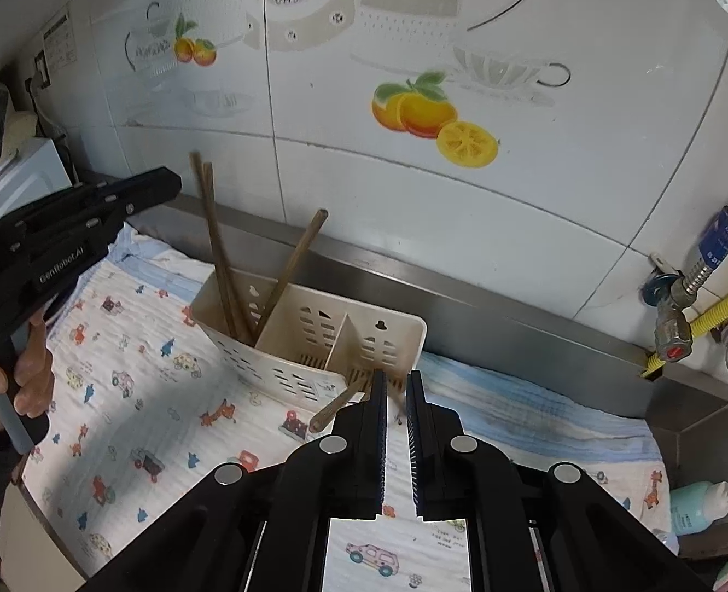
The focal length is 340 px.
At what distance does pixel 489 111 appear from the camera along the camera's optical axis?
0.635ft

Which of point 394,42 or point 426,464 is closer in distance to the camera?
point 426,464

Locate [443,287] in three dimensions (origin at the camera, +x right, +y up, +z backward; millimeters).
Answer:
(78, 8, -325)

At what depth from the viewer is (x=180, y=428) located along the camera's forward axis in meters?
0.334

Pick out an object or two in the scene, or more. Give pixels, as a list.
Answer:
- pale blue bottle (697, 506)
- wall sticker (60, 41)
- blue hose tags (719, 238)

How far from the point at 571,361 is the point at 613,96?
269mm

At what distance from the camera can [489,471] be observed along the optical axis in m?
0.061

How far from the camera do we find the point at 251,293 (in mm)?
305

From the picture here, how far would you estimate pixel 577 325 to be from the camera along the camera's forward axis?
0.967ft

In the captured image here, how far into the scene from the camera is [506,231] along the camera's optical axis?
0.263 m

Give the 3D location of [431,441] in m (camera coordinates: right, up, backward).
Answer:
(0.016, -0.036, -0.076)

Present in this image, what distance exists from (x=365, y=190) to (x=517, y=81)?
0.537 feet

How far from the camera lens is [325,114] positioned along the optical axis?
0.247 m

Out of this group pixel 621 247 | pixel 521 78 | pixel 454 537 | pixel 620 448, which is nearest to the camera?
pixel 521 78

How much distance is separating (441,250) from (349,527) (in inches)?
11.46

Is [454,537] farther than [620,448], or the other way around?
[620,448]

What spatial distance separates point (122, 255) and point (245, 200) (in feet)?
1.032

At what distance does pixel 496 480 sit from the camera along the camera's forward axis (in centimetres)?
5.8
